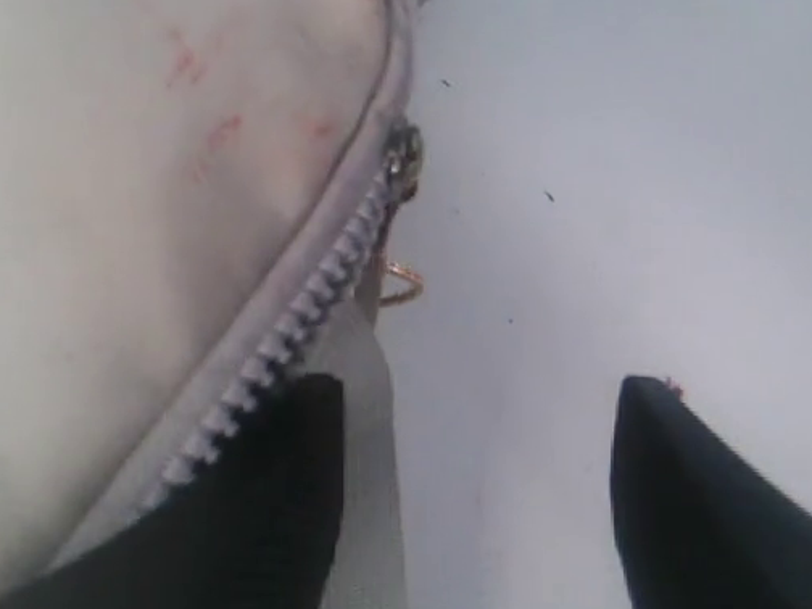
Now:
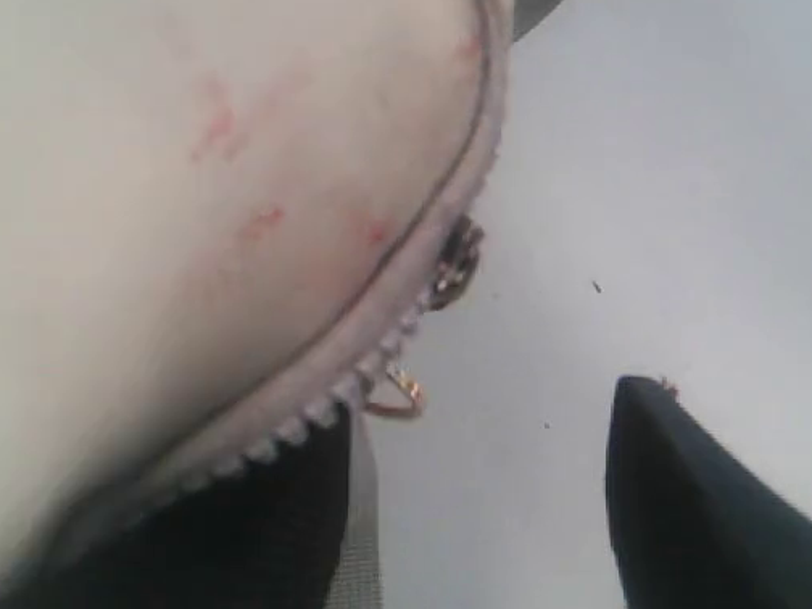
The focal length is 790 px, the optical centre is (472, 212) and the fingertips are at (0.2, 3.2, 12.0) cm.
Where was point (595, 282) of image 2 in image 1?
[547, 192]
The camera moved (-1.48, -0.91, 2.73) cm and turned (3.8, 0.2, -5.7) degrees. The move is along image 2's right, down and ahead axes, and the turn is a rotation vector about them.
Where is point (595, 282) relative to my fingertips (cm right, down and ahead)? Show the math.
Match in image 1: (547, 192)
Lens distortion: small
With the camera's turn undone = (547, 192) rotated by (-3.8, -0.2, 5.7) degrees = (543, 252)
Shift in x = 543 - 595 = -52 px
Pixels from centre = 543 - 472 = 71 px
Depth = (focal length * move right - pixels from centre * move ahead) / shift = (790 * (-1.48) - 71 * 2.73) / (-52) = (-1169.2 - 193.83) / (-52) = -1363.03 / (-52) = 26.2 cm
Right of the camera = (x - centre x) * depth / focal length = (595 - 472) * 26.2 / 790 = 4.1 cm
Down from the camera = (y - centre y) * depth / focal length = (282 - 212) * 26.2 / 790 = 2.3 cm
Offset = (right, down, depth) - fingertips = (4.1, 2.3, 26.2) - (0.2, 3.2, 12.0) = (3.9, -0.9, 14.2) cm
Would the fingertips close on that exact spot? no
